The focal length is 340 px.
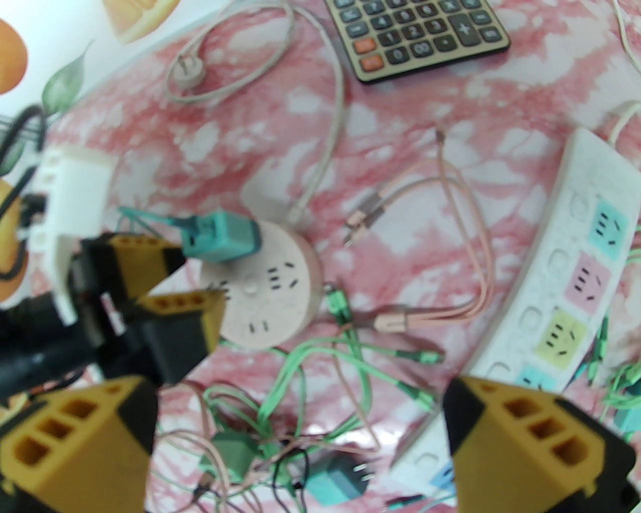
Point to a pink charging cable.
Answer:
(392, 323)

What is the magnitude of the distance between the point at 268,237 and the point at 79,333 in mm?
151

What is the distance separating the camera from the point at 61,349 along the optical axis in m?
0.148

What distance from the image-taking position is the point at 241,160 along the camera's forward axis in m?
0.296

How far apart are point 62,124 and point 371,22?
563mm

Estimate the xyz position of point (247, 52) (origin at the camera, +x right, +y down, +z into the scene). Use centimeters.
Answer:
(-5.5, -19.8, 30.3)

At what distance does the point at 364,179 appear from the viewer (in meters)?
0.251

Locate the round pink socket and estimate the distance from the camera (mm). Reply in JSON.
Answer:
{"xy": [266, 295], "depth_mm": 247}

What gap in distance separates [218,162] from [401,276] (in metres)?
0.195

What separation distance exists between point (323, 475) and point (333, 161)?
259mm

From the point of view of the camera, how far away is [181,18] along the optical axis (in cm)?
35.3

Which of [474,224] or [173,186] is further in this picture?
[173,186]

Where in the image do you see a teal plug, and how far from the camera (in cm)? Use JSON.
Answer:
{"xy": [221, 237], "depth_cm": 21.0}

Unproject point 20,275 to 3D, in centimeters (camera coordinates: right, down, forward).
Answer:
(-61.4, 7.0, 52.2)

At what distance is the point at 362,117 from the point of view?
0.253m

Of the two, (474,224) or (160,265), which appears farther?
(160,265)

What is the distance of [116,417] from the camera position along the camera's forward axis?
68 mm

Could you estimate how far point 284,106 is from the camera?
11.10 inches

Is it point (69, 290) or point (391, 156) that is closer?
point (69, 290)

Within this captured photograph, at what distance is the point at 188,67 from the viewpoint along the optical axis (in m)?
0.307
